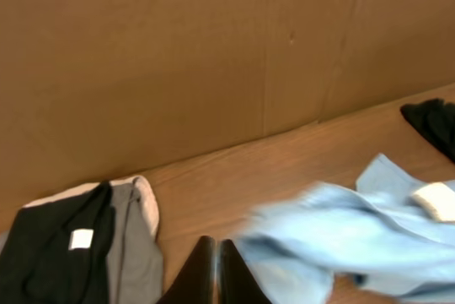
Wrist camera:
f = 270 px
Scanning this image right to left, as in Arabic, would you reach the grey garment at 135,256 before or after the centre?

after

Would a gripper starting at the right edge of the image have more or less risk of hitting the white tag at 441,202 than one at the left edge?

more

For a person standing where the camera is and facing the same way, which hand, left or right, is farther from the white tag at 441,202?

left

